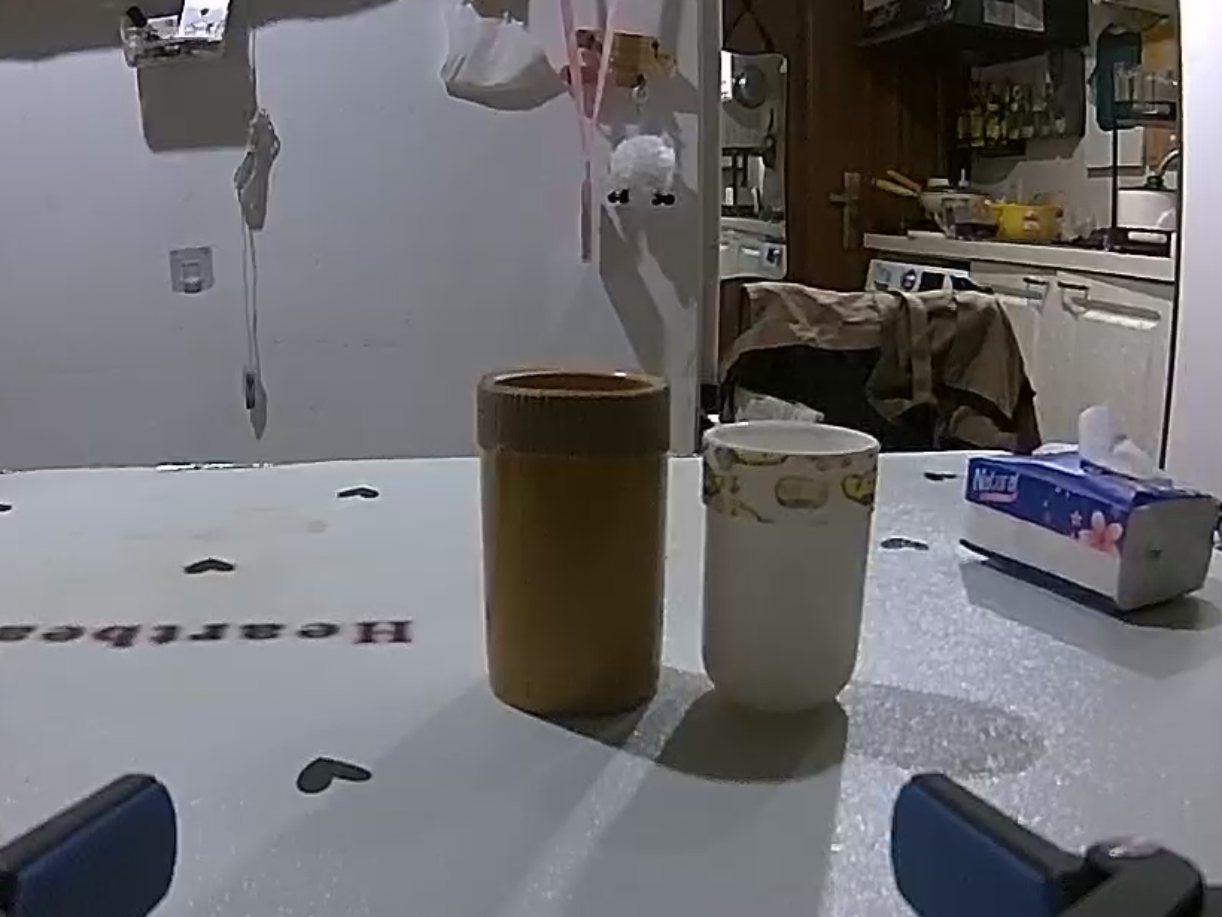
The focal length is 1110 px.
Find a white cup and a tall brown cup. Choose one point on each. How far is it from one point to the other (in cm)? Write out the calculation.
White cup: pixel (787, 492), depth ≈ 36.4 cm
Tall brown cup: pixel (572, 446), depth ≈ 37.3 cm
Gap across the image ≈ 7.3 cm
Depth gap = 37.3 − 36.4 = 0.9 cm
Distance = √(gap across the image² + depth gap²) = √(7.3² + 0.9²) = 7.4 cm
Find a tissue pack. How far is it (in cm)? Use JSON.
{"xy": [1127, 540], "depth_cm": 46.7}
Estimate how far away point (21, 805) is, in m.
0.317
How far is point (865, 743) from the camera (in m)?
0.371
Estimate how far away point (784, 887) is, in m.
0.287
